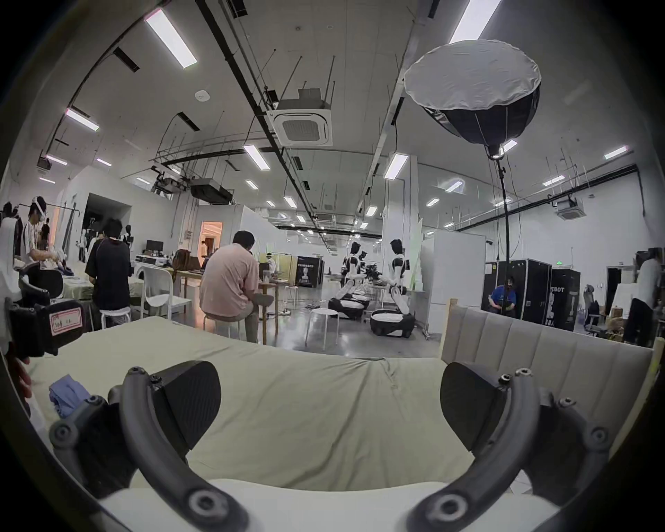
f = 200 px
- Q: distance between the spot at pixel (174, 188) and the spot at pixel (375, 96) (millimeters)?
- I get 7103 millimeters.
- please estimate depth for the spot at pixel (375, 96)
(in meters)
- Maybe 3.404 meters.
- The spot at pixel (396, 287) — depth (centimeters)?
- Approximately 298.7 centimeters.
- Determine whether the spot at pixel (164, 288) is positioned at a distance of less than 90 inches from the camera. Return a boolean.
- true
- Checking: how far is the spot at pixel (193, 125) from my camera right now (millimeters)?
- It's 4203 millimeters away.
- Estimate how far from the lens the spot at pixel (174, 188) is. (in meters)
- Roughly 5.296 meters.
